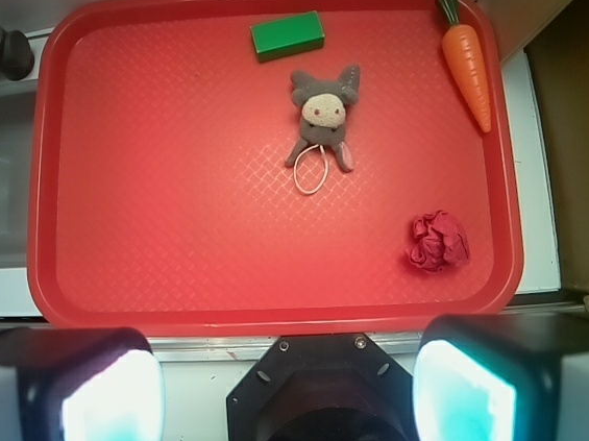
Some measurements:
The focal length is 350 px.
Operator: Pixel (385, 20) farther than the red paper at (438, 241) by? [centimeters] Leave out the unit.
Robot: 5.9
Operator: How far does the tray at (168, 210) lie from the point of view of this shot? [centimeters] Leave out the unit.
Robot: 28.8
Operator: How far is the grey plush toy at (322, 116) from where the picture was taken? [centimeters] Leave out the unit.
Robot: 26.4
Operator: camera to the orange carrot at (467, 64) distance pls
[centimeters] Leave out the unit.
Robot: 28.6
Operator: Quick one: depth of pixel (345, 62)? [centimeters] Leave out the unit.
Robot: 30.5
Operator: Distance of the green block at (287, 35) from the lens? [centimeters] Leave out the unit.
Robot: 29.7
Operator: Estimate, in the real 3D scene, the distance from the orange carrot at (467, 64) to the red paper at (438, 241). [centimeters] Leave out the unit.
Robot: 15.5
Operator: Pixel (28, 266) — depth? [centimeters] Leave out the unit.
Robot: 26.6
